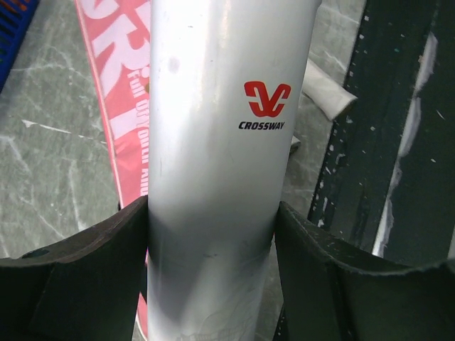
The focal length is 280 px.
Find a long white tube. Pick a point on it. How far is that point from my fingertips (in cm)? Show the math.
Where the fingertips would meet: pixel (215, 205), depth ≈ 14.9 cm
Long white tube: pixel (228, 63), depth ≈ 9.1 cm
Forward = object depth − fingertip depth = 9.1 − 14.9 = -5.8 cm
Right of the fingertips ≈ 0.7 cm
Down from the fingertips ≈ -5.3 cm
Distance = √(forward² + right² + down²) = √((-5.8)² + 0.7² + (-5.3)²) = 7.9 cm
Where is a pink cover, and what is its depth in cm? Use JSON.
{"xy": [114, 26], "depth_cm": 34.5}
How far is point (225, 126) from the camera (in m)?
0.097
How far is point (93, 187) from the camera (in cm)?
35.8
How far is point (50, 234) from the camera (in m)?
0.368
